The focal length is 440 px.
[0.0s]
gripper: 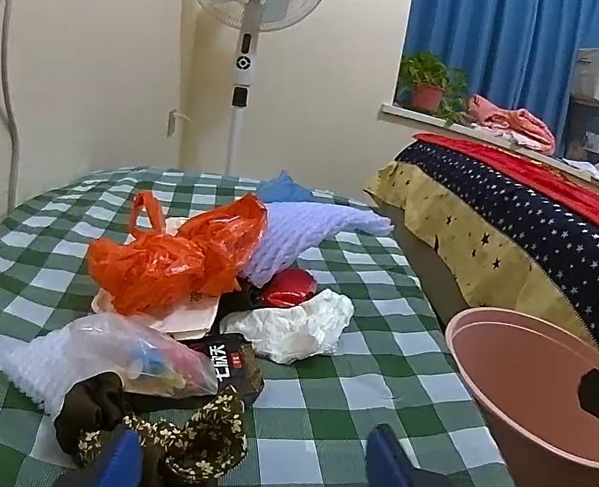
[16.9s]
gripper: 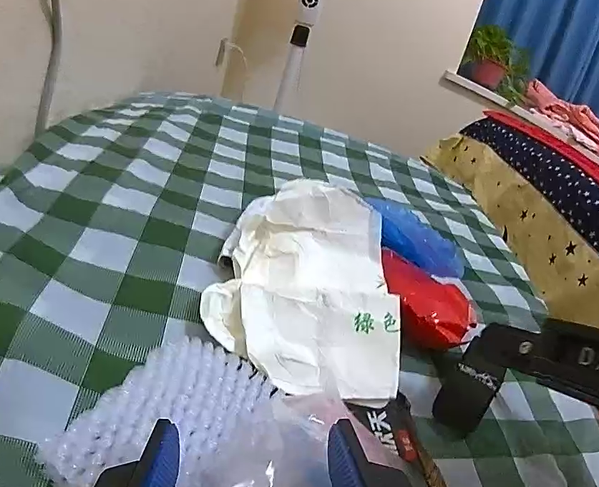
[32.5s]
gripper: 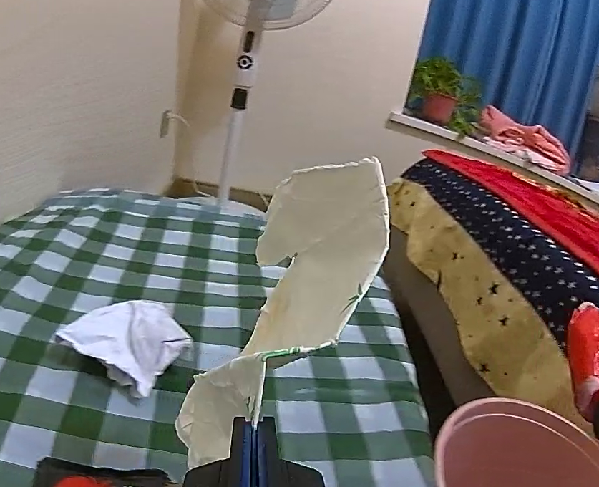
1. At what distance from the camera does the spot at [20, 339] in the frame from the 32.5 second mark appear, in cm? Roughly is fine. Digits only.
29
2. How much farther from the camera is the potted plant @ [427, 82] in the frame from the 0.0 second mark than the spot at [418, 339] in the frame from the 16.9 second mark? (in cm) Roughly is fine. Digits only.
160
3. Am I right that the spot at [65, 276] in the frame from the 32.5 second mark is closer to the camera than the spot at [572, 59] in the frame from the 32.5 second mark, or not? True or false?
true
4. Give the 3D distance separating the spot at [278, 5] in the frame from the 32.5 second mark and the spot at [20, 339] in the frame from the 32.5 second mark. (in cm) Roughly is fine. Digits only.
120
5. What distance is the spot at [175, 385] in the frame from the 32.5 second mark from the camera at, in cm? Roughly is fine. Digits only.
30
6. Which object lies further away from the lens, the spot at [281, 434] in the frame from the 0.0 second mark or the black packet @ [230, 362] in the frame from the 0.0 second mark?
black packet @ [230, 362] in the frame from the 0.0 second mark
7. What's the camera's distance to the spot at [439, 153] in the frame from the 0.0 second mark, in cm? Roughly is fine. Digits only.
105
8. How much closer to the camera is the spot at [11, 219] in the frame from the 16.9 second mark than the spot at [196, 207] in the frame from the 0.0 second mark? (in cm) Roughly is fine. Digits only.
39
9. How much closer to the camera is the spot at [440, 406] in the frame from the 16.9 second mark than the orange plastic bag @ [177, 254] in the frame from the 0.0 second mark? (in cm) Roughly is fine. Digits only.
8
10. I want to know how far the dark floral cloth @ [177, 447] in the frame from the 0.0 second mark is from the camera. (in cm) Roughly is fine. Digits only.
17
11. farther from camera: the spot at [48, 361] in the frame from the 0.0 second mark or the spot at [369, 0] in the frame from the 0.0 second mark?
spot at [369, 0] in the frame from the 0.0 second mark
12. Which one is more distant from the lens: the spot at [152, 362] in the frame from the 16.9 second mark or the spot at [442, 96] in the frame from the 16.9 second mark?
spot at [442, 96] in the frame from the 16.9 second mark
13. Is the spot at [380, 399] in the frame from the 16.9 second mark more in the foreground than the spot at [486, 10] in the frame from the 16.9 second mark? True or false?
true
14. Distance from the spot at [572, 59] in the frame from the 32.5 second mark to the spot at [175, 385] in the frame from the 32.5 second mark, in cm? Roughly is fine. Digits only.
271
